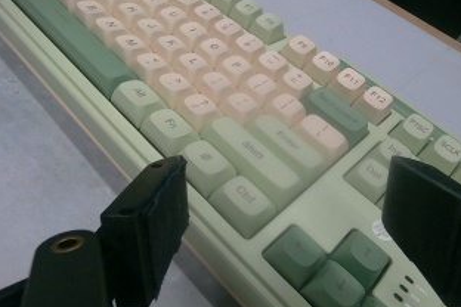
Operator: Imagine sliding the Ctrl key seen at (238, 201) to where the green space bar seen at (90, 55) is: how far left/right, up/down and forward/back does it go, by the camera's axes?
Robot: left: 0.075 m, then up: 0.068 m, then forward: 0.032 m
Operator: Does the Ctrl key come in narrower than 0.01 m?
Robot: no
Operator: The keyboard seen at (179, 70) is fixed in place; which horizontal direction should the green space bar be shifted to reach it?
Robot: right
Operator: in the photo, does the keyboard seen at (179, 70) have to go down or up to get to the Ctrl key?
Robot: down
